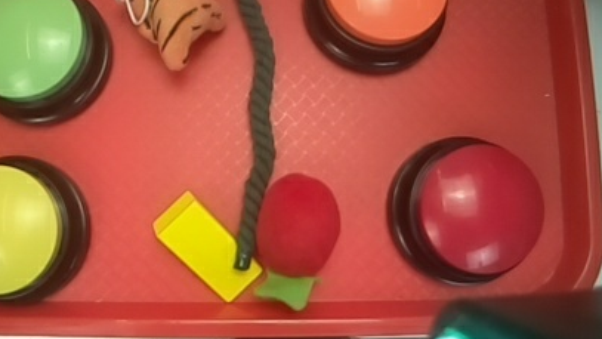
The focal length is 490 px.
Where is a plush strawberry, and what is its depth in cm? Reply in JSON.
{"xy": [298, 219], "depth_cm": 25.2}
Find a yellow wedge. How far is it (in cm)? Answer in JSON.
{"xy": [204, 244], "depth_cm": 28.2}
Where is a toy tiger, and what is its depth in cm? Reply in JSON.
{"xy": [179, 18], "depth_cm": 26.4}
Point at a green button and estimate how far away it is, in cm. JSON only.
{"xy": [28, 40], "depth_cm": 26.5}
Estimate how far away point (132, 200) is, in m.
0.29
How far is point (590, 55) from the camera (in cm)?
29.2
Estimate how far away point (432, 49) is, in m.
0.30
